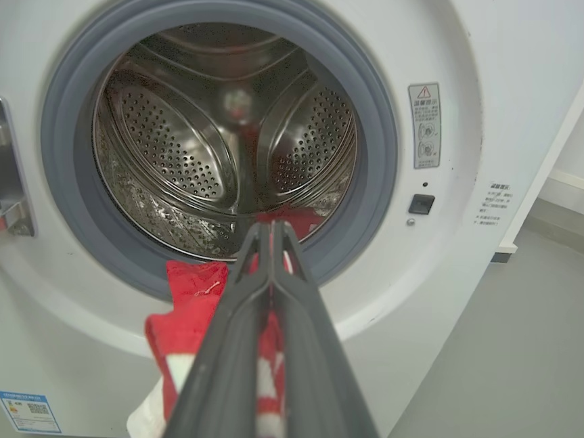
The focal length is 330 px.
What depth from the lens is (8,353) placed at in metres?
0.389

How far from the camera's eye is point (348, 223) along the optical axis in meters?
0.371

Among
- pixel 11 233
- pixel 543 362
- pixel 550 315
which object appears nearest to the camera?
pixel 11 233

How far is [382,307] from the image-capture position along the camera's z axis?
0.407 metres

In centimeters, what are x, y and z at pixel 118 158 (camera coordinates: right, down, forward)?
(-34.7, -12.2, 64.1)

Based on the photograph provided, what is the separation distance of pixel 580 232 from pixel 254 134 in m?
1.459

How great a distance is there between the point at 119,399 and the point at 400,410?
0.419 m

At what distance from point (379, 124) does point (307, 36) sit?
9.9 cm

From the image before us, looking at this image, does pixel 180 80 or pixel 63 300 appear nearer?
pixel 63 300

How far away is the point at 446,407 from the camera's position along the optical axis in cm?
67.7

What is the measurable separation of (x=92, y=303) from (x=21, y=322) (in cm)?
8.0

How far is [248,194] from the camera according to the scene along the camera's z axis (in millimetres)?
756

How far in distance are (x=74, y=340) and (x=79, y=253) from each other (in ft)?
0.390

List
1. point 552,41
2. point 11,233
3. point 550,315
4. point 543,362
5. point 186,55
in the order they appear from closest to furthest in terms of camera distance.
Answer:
point 552,41, point 11,233, point 186,55, point 543,362, point 550,315

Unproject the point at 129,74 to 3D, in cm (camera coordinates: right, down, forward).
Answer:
(-31.3, -28.0, 61.4)

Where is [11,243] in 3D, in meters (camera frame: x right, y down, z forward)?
(-0.290, 0.026, 0.325)

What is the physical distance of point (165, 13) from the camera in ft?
0.792

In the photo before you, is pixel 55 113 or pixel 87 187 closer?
pixel 55 113

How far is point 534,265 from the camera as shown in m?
1.192

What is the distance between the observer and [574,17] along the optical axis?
25.3 centimetres

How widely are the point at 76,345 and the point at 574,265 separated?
5.089 feet

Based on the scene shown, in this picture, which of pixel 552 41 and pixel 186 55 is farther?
pixel 186 55

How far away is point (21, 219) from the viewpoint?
0.313 metres
